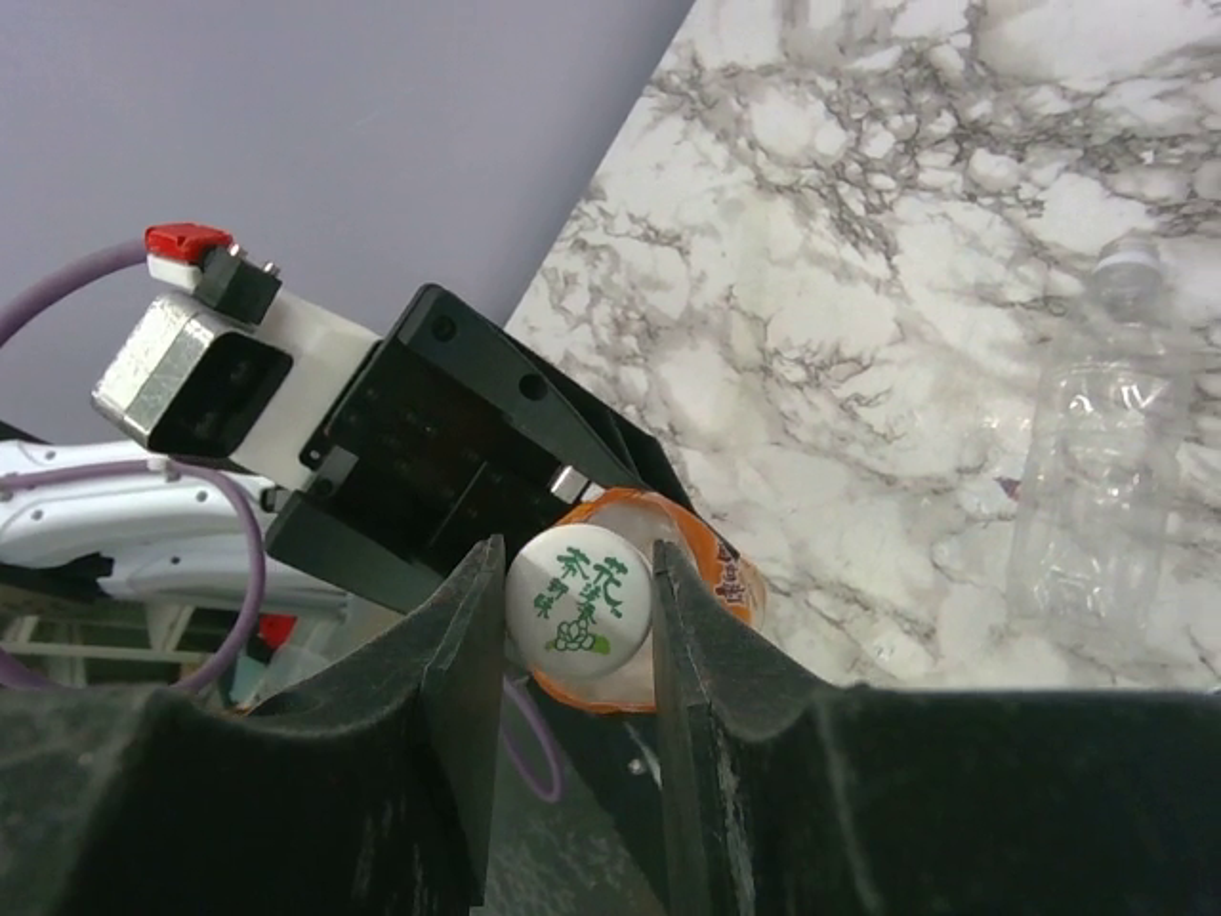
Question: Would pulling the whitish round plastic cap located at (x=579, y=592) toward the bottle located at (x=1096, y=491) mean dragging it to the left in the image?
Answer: No

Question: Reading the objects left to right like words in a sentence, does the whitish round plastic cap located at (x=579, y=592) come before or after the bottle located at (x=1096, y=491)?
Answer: Before

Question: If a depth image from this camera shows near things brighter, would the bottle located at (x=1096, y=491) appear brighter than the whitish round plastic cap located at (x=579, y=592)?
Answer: No

